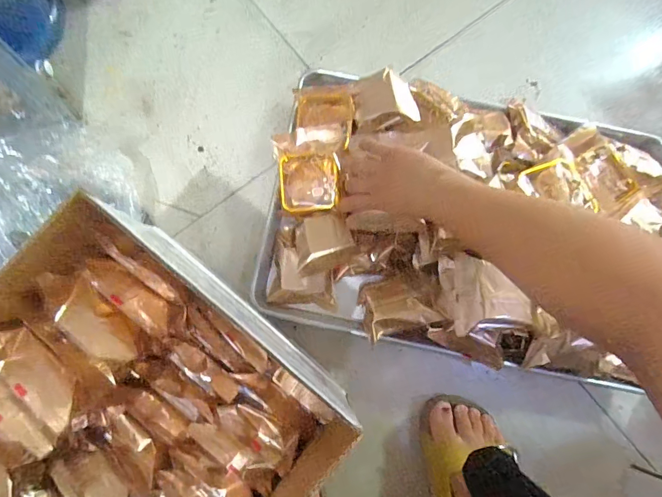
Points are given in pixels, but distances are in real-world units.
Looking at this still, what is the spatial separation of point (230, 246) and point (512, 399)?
51.2 cm

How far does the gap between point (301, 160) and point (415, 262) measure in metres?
0.23

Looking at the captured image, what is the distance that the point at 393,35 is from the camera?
30.40 inches

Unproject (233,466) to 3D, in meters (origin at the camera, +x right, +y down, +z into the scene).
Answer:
(-0.100, 0.219, 0.396)

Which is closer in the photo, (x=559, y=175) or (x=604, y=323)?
(x=604, y=323)

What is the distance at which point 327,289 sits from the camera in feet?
2.02

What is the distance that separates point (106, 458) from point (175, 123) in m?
0.51

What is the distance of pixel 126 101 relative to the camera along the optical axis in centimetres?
65.9

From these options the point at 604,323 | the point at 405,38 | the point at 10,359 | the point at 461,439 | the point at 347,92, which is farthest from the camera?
the point at 405,38

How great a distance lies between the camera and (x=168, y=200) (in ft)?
2.09

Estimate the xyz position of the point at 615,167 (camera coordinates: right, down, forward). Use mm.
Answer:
(400, -115, 589)

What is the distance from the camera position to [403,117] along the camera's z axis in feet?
2.02

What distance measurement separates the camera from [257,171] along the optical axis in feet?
2.17

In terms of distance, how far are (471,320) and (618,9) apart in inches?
29.74

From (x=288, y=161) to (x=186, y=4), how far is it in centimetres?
38.6

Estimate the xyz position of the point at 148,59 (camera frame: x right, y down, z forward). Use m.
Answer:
(-0.325, -0.335, 0.686)

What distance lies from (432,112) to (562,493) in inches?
23.52

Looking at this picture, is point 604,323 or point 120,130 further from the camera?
point 120,130

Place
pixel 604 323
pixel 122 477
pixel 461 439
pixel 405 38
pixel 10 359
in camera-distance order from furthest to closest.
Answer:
pixel 405 38
pixel 461 439
pixel 122 477
pixel 10 359
pixel 604 323

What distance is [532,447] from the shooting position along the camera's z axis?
2.089 feet

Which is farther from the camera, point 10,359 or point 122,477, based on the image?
point 122,477

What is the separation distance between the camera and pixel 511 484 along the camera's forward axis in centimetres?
38.3

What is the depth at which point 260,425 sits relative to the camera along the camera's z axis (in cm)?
40.5
